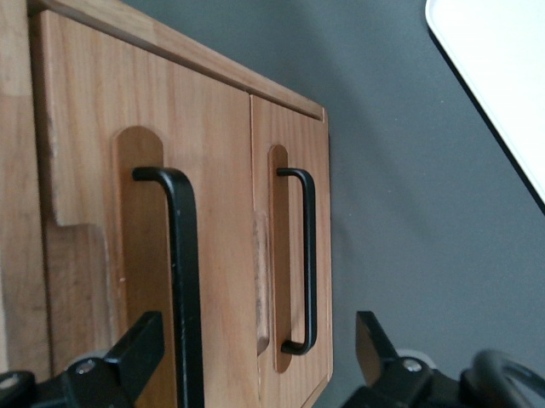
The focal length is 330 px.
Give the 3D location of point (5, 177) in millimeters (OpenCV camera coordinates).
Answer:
(-101, -10, 121)

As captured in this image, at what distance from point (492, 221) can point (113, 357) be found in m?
0.34

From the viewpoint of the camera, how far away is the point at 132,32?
0.16 metres

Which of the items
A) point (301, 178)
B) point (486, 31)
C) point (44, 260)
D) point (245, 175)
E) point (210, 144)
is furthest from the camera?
point (486, 31)

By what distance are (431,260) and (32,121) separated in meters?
0.36

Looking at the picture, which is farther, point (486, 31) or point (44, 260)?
point (486, 31)

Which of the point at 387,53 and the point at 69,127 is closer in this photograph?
the point at 69,127

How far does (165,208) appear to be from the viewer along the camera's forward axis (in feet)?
0.58

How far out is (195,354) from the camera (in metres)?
0.15

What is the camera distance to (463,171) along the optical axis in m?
0.33

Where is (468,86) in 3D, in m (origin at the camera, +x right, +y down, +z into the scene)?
(0.190, -0.117, 0.321)

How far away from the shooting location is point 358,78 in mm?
375

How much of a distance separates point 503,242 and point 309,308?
201 millimetres

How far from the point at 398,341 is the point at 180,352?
306 mm

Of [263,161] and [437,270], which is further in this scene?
[437,270]

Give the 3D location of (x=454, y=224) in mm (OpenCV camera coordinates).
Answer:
(185, 21, 338)

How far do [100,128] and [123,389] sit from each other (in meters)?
0.11

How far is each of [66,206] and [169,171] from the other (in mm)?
44

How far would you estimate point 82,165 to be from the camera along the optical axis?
143 millimetres

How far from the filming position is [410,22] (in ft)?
1.13

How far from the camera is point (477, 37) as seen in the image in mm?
315

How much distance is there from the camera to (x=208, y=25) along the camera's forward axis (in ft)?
1.56

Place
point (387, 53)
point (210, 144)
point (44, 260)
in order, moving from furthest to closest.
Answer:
point (387, 53)
point (210, 144)
point (44, 260)
